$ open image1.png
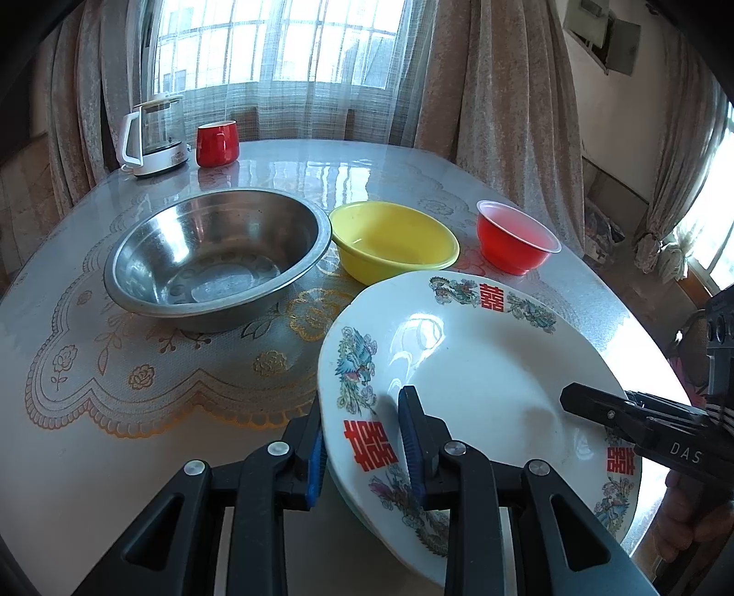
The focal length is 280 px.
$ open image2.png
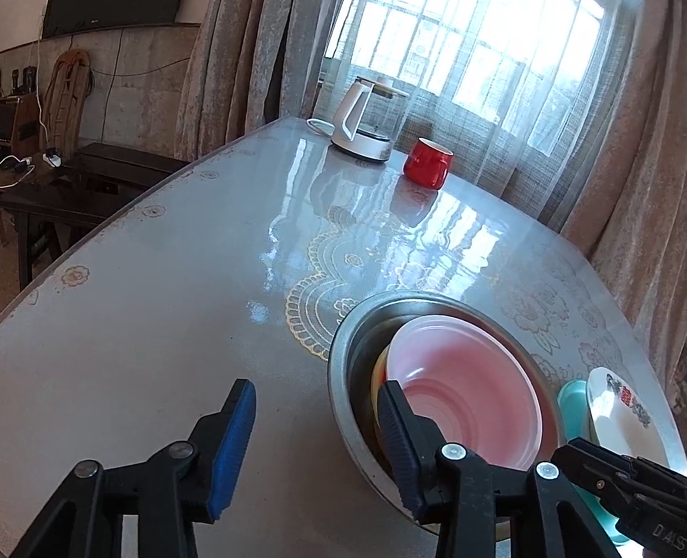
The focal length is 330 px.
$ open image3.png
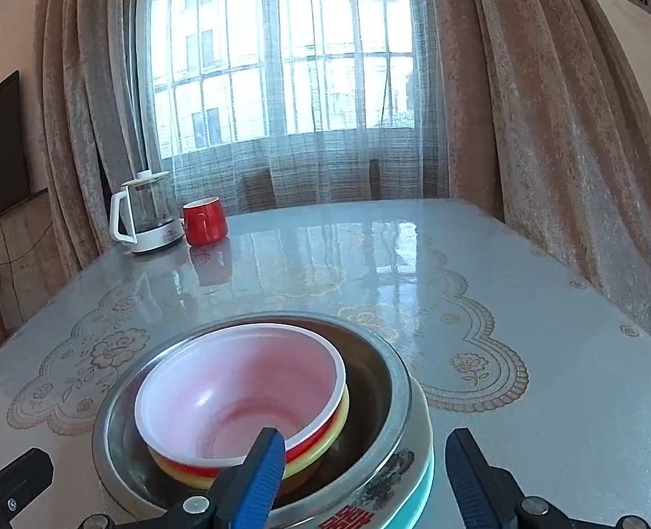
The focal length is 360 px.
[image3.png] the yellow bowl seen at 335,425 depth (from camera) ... 0.15 metres.
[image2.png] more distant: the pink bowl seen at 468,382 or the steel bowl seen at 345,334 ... The pink bowl.
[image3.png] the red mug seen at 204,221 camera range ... 0.69 metres.
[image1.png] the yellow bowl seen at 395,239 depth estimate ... 0.28 metres.
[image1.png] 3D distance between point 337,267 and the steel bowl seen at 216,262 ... 0.11 metres.
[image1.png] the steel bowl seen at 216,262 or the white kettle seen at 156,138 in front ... The steel bowl.
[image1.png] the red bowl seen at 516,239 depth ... 0.25 metres.
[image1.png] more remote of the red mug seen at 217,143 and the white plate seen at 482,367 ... The red mug.
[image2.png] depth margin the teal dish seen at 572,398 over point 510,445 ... 0.10 metres.
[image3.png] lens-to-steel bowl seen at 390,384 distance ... 0.17 metres.
